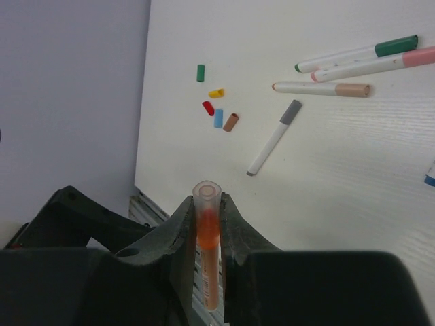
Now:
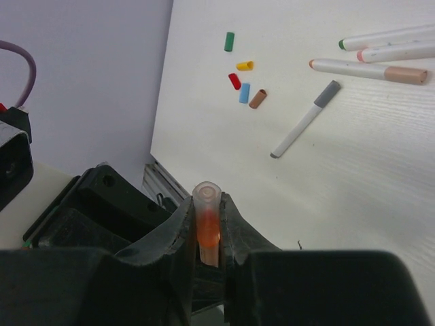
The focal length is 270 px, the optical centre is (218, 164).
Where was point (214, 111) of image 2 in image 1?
[192, 138]
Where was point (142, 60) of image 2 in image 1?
[120, 96]
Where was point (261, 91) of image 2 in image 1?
[233, 115]
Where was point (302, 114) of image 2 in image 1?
[271, 132]
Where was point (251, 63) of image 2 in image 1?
[221, 90]
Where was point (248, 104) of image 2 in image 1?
[222, 128]
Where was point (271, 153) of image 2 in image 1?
[247, 172]
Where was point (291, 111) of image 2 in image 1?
[261, 130]
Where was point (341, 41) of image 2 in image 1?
[296, 65]
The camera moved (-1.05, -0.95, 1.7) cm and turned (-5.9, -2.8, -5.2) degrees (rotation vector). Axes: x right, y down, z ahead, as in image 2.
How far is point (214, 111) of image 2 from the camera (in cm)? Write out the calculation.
Same point in image 1: (192, 138)
Lens distortion: small
Without the rotation = (192, 138) rotated by (5.9, 2.8, 5.2) degrees = (209, 108)
Disparity in x = 209 - 214 = -5 px, too small to triangulate
Estimated depth ~ 50.4 cm
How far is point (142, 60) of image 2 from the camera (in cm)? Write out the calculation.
Same point in image 1: (120, 96)
Lens distortion: small
Without the rotation = (120, 96) rotated by (5.9, 2.8, 5.2) degrees = (140, 59)
Disparity in x = 140 - 142 = -2 px, too small to triangulate
Estimated depth ~ 71.3 cm
